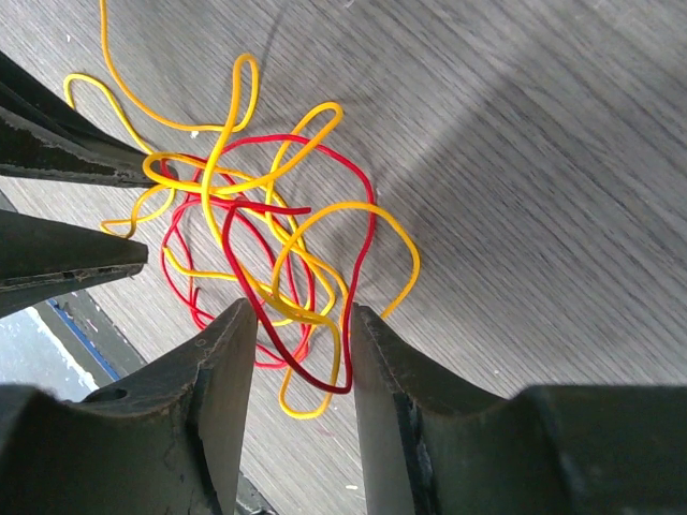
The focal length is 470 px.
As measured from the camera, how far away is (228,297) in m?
0.220

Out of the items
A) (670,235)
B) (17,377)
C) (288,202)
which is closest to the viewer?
(670,235)

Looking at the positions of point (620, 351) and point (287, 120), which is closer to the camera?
point (620, 351)

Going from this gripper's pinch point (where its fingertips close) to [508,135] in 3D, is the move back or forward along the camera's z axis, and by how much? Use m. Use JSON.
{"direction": "back", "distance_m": 0.029}

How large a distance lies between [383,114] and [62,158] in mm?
89

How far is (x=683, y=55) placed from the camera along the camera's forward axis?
9.6cm

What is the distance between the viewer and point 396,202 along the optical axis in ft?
0.480

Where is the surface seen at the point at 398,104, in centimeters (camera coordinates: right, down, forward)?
(1.5, -4.3, 13.1)

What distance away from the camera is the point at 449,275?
14.8cm

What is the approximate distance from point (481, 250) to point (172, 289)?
173 millimetres

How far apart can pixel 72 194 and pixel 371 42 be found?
0.214m

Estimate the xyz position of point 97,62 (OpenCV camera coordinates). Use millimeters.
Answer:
(-107, -85, 194)

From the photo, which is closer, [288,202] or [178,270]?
[288,202]

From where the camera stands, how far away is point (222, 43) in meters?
0.154

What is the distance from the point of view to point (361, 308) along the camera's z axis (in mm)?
137

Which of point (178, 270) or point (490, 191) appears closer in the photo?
point (490, 191)

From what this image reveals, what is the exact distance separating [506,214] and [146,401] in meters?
0.102

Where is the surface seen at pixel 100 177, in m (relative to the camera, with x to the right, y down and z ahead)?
(-0.072, -0.024, 0.132)

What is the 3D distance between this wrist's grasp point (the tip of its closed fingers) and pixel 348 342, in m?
0.043

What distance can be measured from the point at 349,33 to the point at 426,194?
0.165 feet

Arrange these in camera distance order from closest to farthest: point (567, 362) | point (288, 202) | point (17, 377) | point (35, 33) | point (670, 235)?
point (670, 235) → point (567, 362) → point (288, 202) → point (35, 33) → point (17, 377)

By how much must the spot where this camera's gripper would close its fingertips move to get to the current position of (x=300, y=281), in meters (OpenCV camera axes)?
(-0.004, -0.008, 0.037)

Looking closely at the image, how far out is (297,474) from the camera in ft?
0.860

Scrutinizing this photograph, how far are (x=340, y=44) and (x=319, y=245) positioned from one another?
69mm

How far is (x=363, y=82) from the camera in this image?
134mm

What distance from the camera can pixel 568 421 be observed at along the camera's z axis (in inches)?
1.35

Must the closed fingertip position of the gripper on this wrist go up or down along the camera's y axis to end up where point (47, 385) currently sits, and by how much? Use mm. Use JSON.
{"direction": "down", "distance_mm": 122}
